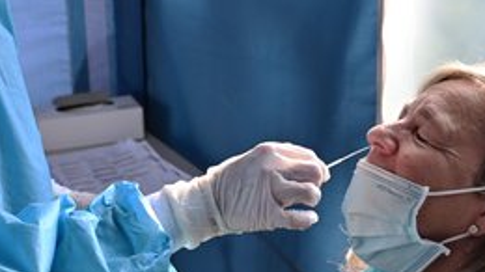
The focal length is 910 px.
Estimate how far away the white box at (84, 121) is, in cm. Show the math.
Edge pixels: (40, 132), (144, 115)
Real span ≈ 29.4 cm
Span in the image = √((144 − 40)² + (132 − 115)²) = 105 px
Depth = focal length × real span / span in the image = 910 × 29.4 / 105 = 254.8 cm
